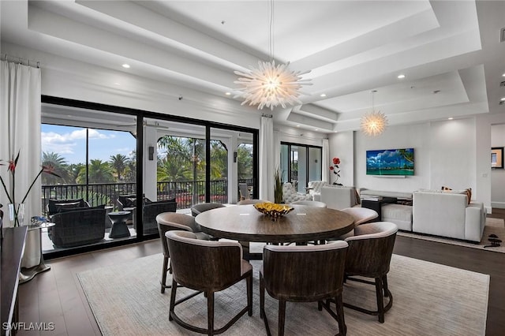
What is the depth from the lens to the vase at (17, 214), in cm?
290.0
